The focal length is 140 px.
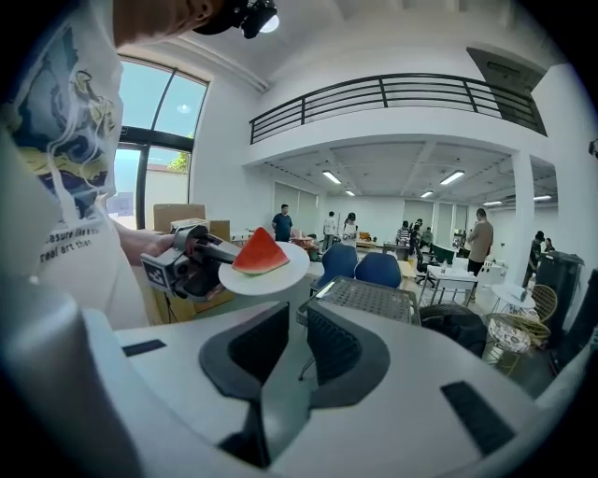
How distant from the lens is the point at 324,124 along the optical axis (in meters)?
2.04

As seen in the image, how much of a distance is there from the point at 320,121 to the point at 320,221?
18.079ft

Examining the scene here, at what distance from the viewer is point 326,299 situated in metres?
0.85

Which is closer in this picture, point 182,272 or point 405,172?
point 182,272

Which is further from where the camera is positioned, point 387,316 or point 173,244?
point 387,316

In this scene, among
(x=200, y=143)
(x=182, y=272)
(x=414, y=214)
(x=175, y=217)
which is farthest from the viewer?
(x=414, y=214)

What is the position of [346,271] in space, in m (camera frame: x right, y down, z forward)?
(0.554, 0.430, 1.548)

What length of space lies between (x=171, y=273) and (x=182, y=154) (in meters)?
3.67

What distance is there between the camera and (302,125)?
2.27 m

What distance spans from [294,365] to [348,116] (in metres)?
3.29

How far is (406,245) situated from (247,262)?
4.90 metres

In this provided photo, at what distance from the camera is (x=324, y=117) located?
2.21 meters

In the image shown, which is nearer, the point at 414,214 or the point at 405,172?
the point at 405,172

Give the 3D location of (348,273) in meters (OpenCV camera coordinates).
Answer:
(0.572, 0.448, 1.531)

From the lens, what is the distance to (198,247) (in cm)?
22.2

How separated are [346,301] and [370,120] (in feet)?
7.89

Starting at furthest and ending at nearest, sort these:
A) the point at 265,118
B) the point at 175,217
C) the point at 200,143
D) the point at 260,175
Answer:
the point at 260,175, the point at 265,118, the point at 200,143, the point at 175,217

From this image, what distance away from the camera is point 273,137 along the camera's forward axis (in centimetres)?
267.6

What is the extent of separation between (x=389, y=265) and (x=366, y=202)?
606.9 cm

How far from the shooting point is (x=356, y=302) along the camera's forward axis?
81.3 centimetres

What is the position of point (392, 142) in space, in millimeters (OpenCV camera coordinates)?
(1771, -1714, 2066)

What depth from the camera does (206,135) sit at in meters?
2.40

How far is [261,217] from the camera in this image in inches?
164.29
